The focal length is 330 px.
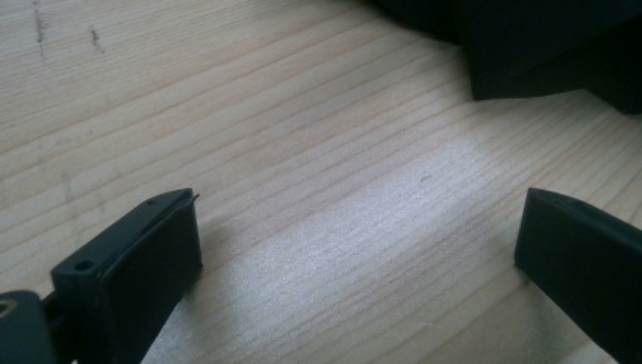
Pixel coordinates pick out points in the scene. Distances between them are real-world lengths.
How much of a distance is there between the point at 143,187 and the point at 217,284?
45 millimetres

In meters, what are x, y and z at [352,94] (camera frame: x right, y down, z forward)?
(0.012, -0.035, 0.133)

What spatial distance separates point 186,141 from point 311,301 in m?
0.073

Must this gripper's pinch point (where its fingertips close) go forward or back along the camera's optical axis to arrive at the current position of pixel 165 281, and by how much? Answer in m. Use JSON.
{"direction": "back", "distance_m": 0.041}

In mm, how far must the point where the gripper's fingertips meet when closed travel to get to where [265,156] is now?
35

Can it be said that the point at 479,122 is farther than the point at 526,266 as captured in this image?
Yes

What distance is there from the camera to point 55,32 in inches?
5.66

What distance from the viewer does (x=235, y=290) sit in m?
0.102

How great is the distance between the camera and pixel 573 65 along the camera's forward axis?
0.132 meters

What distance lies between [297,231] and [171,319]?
1.78 inches

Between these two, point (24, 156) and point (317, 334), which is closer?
point (317, 334)

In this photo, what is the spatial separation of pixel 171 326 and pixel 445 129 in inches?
4.58

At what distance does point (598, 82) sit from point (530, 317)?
103 mm

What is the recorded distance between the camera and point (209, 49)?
0.141 meters

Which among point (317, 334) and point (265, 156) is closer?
point (317, 334)

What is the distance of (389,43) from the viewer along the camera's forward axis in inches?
5.77

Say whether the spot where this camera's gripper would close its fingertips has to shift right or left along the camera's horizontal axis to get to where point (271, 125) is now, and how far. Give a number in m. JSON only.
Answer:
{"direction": "left", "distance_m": 0.029}

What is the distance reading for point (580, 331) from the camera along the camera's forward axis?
3.44 inches

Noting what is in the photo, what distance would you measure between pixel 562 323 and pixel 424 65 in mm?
106

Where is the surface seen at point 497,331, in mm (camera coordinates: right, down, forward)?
(53, 45, 98)

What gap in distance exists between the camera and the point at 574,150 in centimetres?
12.5

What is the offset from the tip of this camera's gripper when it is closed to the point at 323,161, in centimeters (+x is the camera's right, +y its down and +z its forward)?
(-0.9, -1.5, 0.8)

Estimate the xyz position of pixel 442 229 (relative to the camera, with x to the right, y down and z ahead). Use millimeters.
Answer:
(41, 16, 111)

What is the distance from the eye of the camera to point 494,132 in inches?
5.04

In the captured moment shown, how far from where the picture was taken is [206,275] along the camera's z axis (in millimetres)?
104
